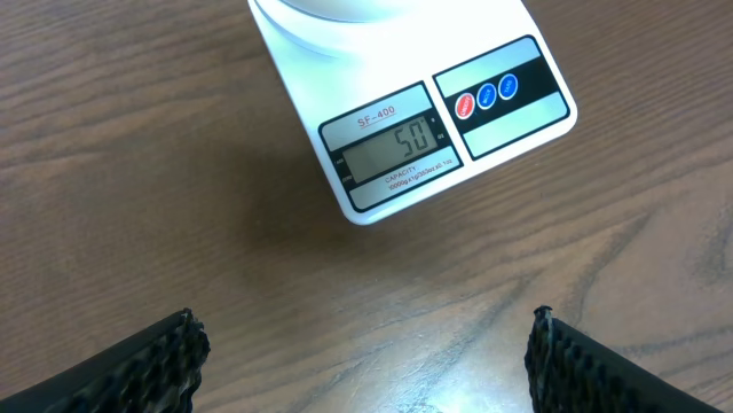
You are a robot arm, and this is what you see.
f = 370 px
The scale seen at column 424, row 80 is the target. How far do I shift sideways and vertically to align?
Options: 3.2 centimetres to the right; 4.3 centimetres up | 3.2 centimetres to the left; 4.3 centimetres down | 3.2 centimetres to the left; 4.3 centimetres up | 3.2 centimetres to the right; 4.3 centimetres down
3.2 centimetres to the right; 4.3 centimetres up
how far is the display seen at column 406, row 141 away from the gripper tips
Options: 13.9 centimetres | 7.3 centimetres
13.9 centimetres
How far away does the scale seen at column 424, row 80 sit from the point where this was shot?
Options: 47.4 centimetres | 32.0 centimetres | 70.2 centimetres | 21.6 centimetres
21.6 centimetres
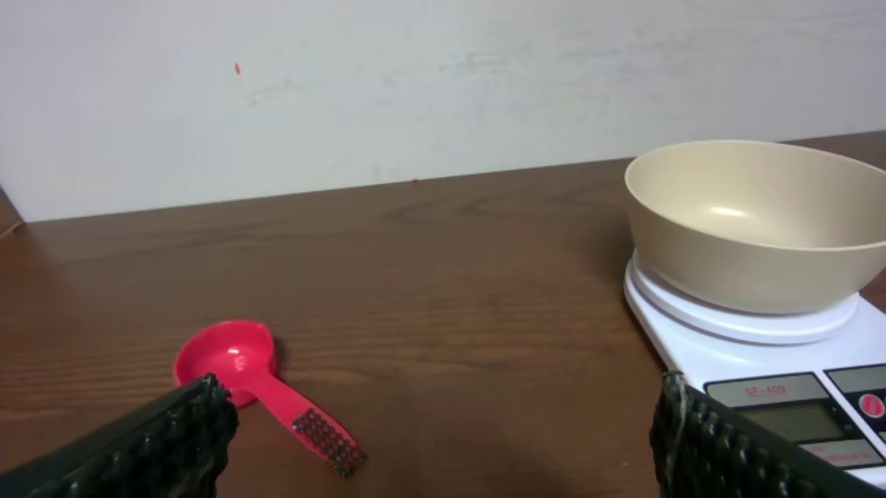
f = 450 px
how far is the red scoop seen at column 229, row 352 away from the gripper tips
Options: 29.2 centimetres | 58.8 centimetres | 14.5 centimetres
29.2 centimetres
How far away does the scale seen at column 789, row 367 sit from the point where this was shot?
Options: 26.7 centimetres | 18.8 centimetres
26.7 centimetres
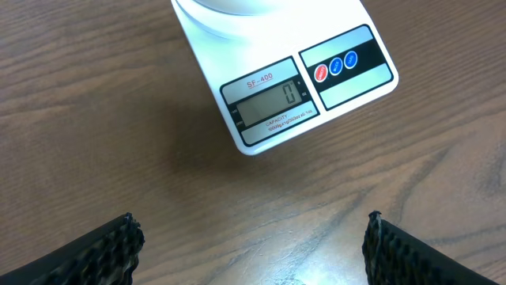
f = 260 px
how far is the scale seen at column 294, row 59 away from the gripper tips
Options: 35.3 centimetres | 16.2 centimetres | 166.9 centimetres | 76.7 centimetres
16.2 centimetres
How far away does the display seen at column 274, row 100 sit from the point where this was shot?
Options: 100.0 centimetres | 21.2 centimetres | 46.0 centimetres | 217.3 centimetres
21.2 centimetres
